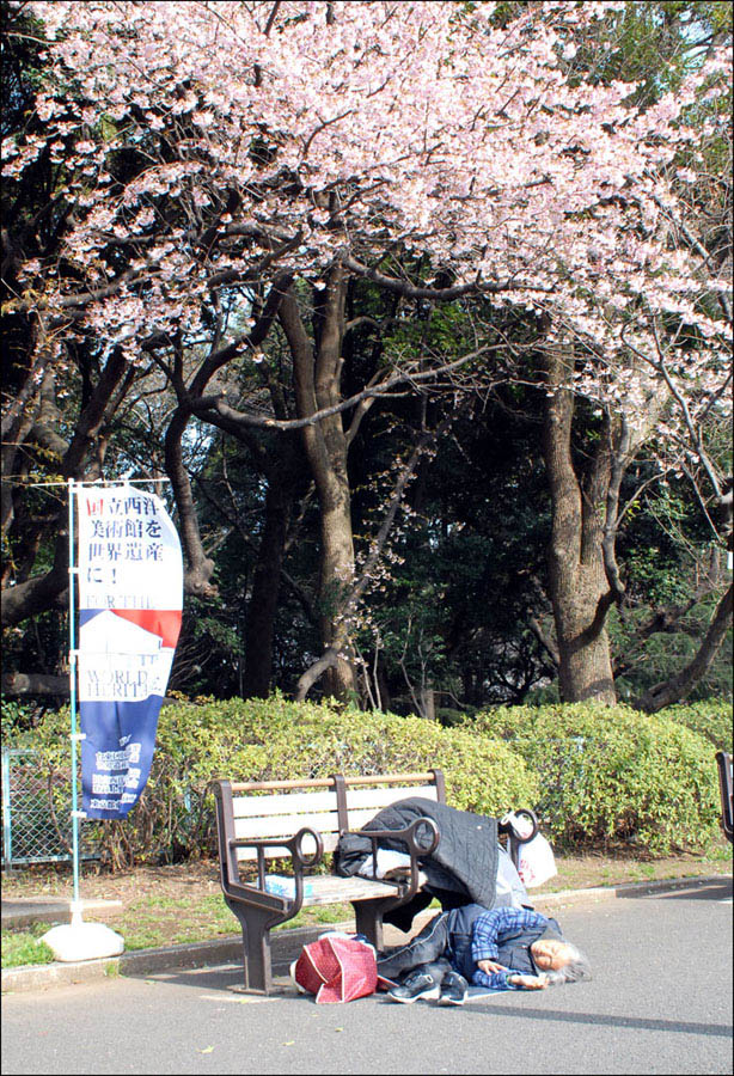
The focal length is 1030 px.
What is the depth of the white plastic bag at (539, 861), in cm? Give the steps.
Edges: (523, 843), (542, 886)
True size ≈ 28.6 cm
Size in pixels = √((542 − 523)² + (886 − 843)²) = 47 px
Distance from the camera = focal length × true size ÷ size in pixels = 1030 × 28.6 ÷ 47 = 626.8 cm
